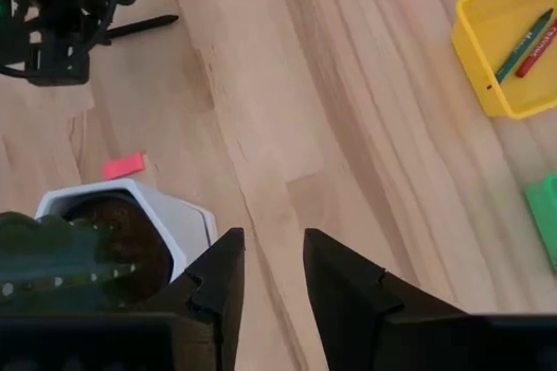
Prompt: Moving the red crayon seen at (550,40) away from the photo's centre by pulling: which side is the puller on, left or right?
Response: right

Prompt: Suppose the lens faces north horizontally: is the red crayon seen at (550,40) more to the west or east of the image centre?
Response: east

